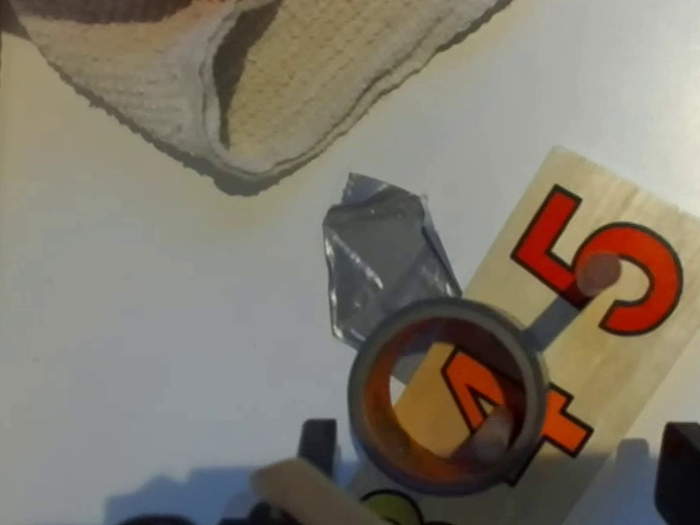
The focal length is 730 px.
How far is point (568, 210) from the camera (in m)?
0.188
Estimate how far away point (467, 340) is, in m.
0.190
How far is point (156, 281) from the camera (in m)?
0.230
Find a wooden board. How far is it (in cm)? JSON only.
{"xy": [610, 395], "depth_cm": 18.8}
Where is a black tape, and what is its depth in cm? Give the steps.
Pixel: (386, 420)
Edge pixels: (434, 495), (458, 298)
Size in pixels = √((458 − 434)² + (495 − 298)²) = 198 px
Actual size ≈ 4.9 cm
Distance = focal length × actual size ÷ size in pixels = 730 × 4.9 ÷ 198 = 18.1 cm
